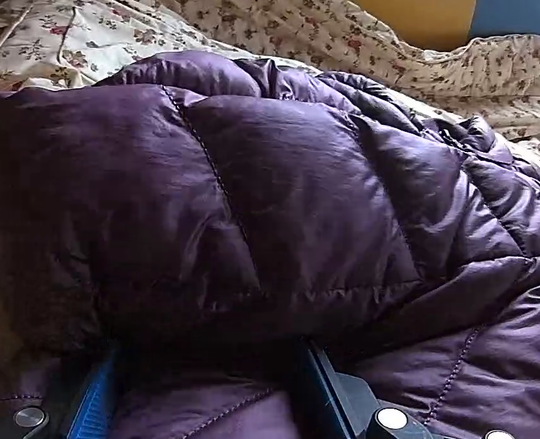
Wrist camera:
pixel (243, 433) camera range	3.3in
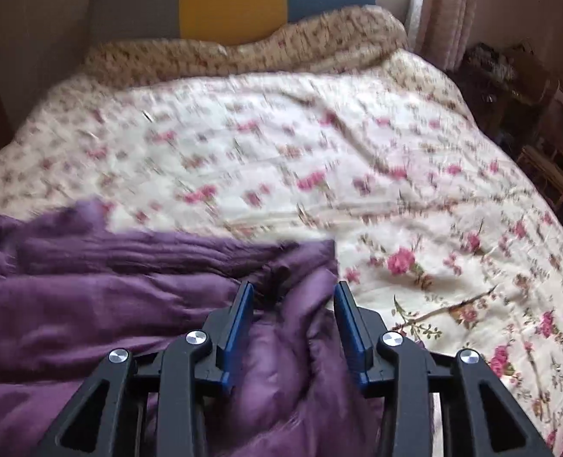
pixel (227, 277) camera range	5.6in
